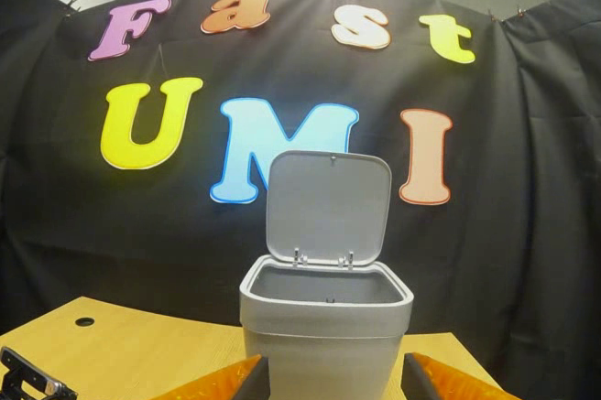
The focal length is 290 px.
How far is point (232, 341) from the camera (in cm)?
59.2
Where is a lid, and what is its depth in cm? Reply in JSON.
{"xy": [326, 184], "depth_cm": 45.5}
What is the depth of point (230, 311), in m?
0.687
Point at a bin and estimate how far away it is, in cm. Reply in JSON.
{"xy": [338, 319], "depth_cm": 28.5}
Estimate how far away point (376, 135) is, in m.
0.707
